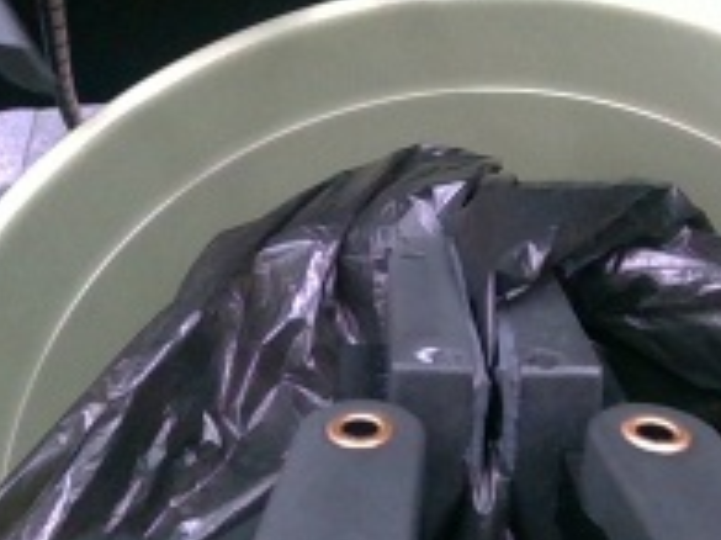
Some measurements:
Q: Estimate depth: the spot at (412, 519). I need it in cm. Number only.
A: 6
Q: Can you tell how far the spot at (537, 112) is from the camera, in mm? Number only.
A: 225
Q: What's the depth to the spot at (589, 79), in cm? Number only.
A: 22
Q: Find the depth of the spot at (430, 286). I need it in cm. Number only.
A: 9
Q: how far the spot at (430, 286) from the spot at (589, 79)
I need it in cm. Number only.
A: 14
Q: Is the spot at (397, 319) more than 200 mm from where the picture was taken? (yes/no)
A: No.
